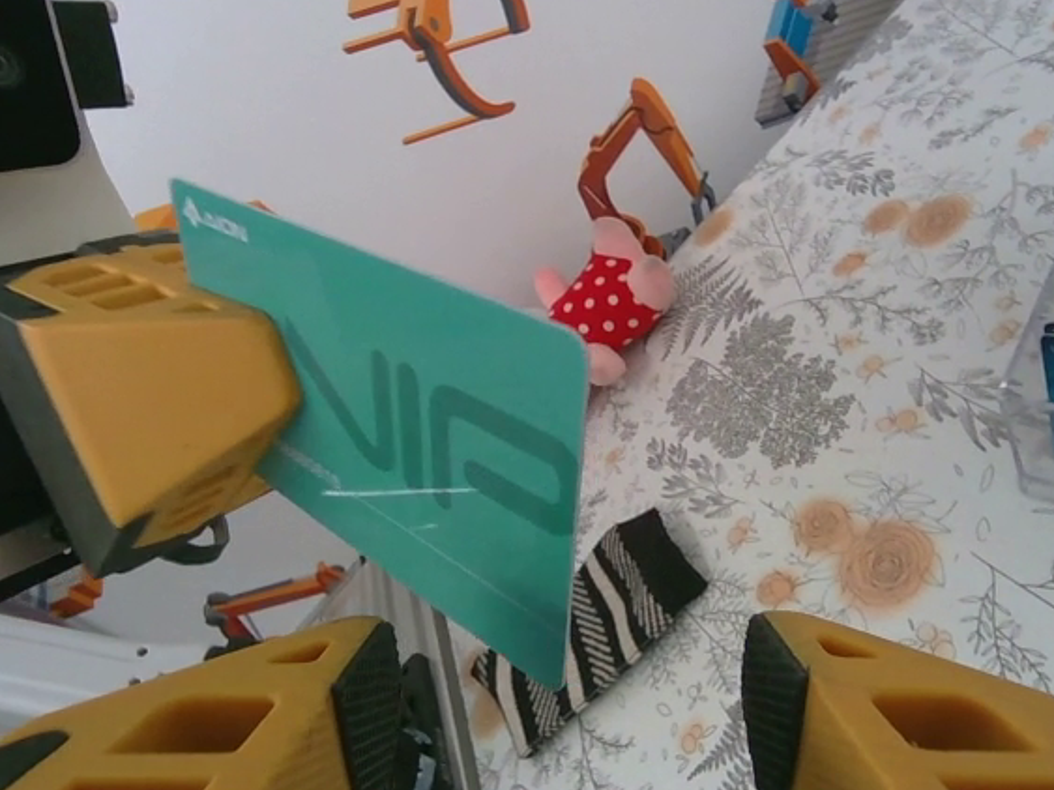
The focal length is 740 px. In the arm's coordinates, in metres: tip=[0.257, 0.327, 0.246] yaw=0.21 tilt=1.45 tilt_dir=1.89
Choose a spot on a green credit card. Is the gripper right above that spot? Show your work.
Green credit card: at (429, 448)
Going straight down, the gripper lands: below the image
Gap right in the image ≈ -0.003 m
Gap up in the image ≈ 0.022 m
Image right, in the arm's axes = (cos(yaw), sin(yaw)) = (cos(0.21), sin(0.21)) = (0.978, 0.208)
Image up, in the arm's axes = (-sin(yaw), cos(yaw)) = (-0.208, 0.978)
Move = gap right · image right + gap up · image up = -0.003 · (0.978, 0.208) + 0.022 · (-0.208, 0.978) = (-0.008, 0.021) m
New position = tip + move = (0.257, 0.327) + (-0.008, 0.021) = (0.249, 0.348) m
Length of the move = √((-0.008)² + 0.021²) = 0.022 m
Lined up (within 0.02 m)? 0.022 ≥ 0.02, so no
